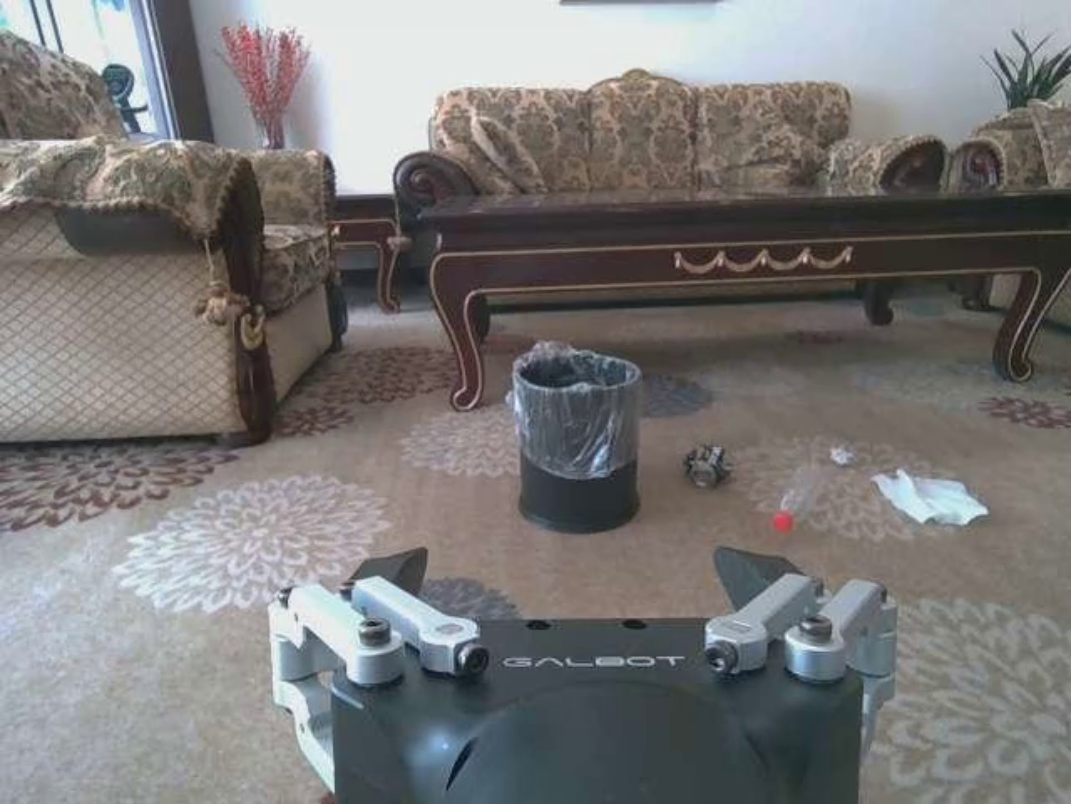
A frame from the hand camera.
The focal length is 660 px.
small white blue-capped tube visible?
No.

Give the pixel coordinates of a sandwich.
I can't find the sandwich in this picture.

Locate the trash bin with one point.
576,439

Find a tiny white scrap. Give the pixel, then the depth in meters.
840,453, 1.38 m

